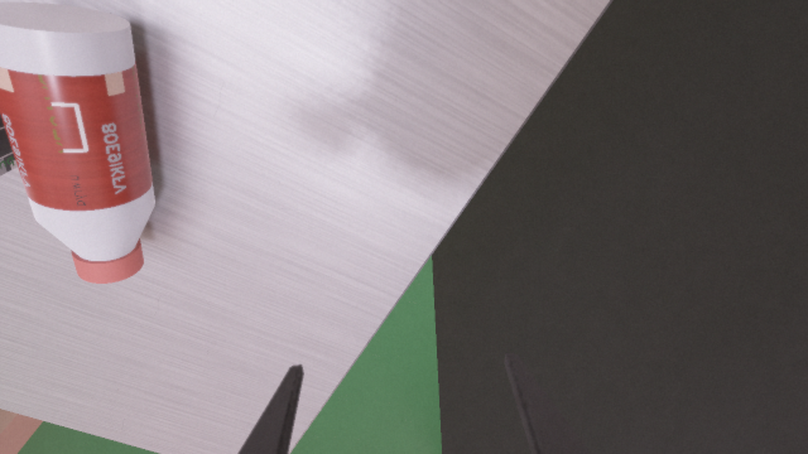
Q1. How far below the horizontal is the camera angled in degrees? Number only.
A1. 58

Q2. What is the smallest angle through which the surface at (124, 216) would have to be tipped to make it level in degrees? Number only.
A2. 58

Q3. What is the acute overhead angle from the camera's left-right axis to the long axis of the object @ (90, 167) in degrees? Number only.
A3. 79

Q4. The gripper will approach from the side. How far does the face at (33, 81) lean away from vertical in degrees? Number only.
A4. 79

